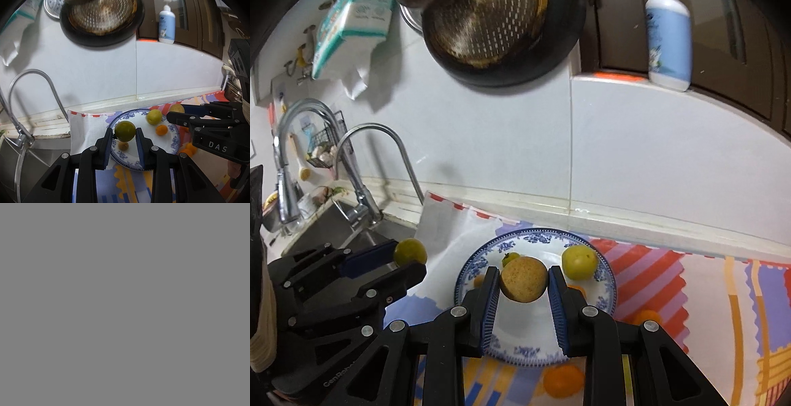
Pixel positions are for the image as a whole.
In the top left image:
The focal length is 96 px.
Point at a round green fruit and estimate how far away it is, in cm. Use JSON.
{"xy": [125, 130], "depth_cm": 11.1}
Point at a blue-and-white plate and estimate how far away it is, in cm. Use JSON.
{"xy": [132, 154], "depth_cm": 22.4}
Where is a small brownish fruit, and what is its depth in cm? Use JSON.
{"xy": [123, 146], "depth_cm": 22.7}
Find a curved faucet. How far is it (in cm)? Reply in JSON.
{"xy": [51, 87], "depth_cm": 16.4}
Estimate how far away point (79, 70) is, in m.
0.246
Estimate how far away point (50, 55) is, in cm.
19.0
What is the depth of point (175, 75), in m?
0.322
